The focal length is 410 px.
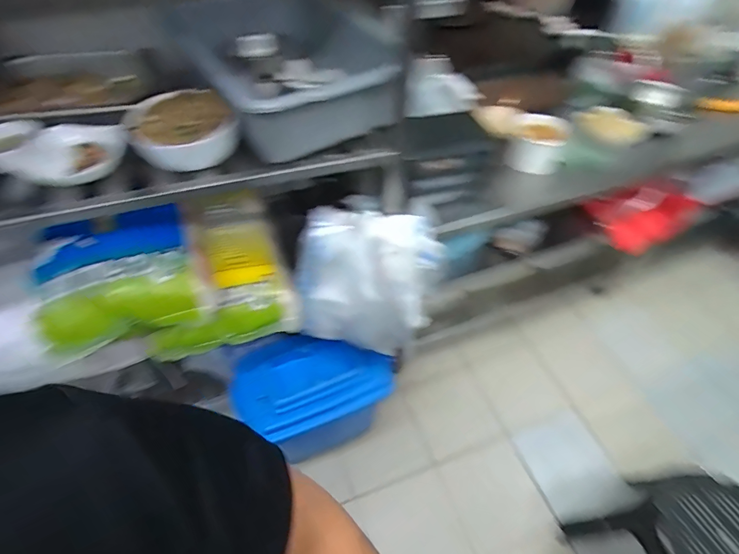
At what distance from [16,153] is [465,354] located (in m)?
1.429

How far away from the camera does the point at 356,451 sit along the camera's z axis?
1418mm

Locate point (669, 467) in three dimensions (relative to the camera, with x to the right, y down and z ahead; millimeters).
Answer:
(1018, 645, 1376)

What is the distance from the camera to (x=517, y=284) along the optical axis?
5.642ft

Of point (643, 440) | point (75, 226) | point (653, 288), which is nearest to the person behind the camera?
point (75, 226)

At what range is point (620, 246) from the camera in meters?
1.513

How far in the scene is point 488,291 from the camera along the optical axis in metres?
1.680

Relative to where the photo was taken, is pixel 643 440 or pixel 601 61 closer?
pixel 601 61

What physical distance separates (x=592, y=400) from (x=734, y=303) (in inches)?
36.40

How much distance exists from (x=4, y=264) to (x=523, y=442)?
1610mm

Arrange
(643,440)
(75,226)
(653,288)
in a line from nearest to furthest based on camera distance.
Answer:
(75,226)
(643,440)
(653,288)

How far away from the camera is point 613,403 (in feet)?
5.063

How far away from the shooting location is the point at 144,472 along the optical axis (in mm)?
194

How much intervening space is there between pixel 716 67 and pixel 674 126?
0.733 meters

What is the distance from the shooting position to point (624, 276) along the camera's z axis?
5.690 ft

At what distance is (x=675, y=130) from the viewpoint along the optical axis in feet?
3.875

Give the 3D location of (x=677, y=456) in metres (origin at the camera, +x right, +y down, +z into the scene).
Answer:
(1.068, 0.621, 1.405)

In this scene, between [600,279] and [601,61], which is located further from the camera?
[600,279]

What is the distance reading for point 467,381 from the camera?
61.36 inches

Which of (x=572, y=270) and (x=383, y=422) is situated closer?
(x=383, y=422)

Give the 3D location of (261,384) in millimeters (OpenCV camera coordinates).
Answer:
(-305, 302, 1146)

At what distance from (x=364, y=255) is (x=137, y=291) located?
0.491 metres

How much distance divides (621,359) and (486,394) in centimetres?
60.1
